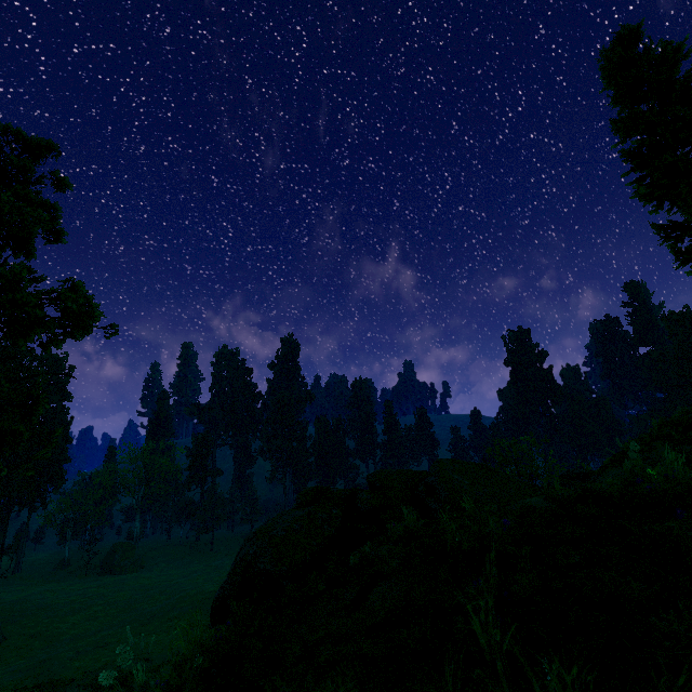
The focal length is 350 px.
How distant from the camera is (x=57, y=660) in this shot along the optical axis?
92.1ft

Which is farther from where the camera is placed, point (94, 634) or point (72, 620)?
point (72, 620)

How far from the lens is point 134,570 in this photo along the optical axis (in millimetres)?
64188

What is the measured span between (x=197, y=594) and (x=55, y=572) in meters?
44.7

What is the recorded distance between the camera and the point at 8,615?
137ft

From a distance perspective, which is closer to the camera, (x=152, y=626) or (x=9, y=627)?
(x=152, y=626)

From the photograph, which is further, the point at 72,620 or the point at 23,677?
the point at 72,620

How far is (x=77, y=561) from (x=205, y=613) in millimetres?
53880

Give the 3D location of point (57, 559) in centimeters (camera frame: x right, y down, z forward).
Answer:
(-6064, 4494, 7281)

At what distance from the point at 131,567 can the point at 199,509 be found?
52.3 feet

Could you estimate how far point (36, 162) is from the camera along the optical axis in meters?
20.9

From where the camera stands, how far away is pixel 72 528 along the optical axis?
225ft

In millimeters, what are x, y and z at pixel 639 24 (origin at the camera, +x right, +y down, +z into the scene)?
(13177, -14439, 15531)

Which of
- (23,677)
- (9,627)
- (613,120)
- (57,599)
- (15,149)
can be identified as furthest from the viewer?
(57,599)

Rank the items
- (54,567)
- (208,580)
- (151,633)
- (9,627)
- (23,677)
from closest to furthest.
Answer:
(23,677) < (151,633) < (9,627) < (208,580) < (54,567)

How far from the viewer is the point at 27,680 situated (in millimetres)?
24984

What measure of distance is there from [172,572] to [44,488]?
3304 cm

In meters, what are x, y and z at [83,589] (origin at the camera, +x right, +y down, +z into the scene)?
(-39.50, 36.73, 52.12)

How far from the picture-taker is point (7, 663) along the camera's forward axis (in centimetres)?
2978

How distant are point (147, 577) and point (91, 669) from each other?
127 ft

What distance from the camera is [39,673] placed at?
25953mm

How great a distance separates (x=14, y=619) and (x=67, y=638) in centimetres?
1315

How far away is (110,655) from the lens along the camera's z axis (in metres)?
28.6
